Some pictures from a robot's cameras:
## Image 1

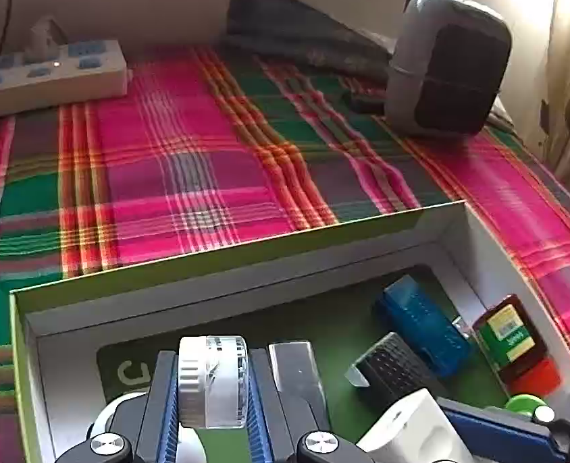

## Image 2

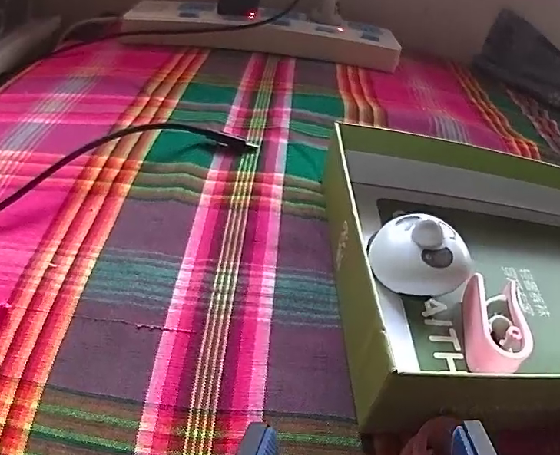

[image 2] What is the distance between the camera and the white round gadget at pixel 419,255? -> 7.3 in
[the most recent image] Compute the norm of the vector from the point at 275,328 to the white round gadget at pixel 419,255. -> 2.6 in
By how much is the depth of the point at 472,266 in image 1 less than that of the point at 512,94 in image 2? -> 9.0 in
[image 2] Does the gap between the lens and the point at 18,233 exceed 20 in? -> no
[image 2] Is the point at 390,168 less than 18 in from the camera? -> yes
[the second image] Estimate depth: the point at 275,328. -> 6.8 in
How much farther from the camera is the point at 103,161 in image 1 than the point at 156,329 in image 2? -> 3.1 in
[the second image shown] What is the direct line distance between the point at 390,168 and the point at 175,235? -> 4.6 in
